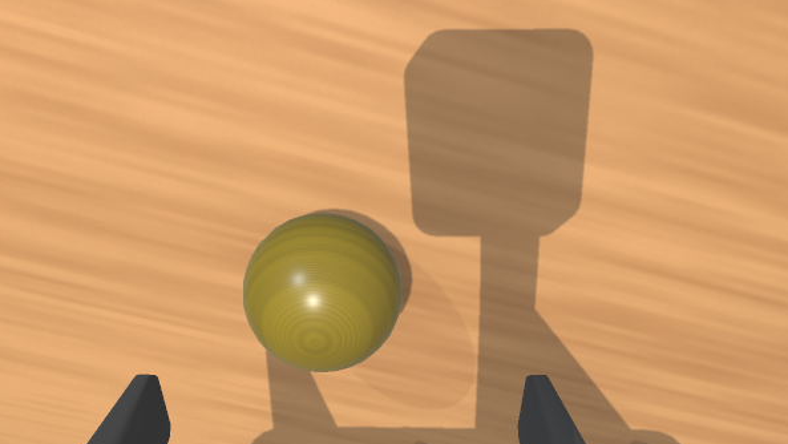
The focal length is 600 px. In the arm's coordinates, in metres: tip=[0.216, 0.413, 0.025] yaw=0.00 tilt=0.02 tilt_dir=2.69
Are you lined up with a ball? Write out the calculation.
Ball: pixel (322, 293)
Where the gripper would land: (350, 323)
Gap right in the picture: about -0.006 m
Gap up in the picture: about 0.007 m
Picture right, in the arm's axes = (cos(yaw), sin(yaw)) = (cos(0.00), sin(0.00)) = (1.000, 0.000)
Picture up, in the arm's axes = (-sin(yaw), cos(yaw)) = (0.000, 1.000)
Move = gap right * picture right + gap up * picture up = -0.006 * (1.000, 0.000) + 0.007 * (0.000, 1.000) = (-0.006, 0.007) m
Goal = tip + move = (0.216, 0.413) + (-0.006, 0.007) = (0.210, 0.420) m
Distance to move = sqrt((-0.006)^2 + 0.007^2) = 0.009 m
Lined up (within 0.02 m)? 0.009 < 0.02, so yes
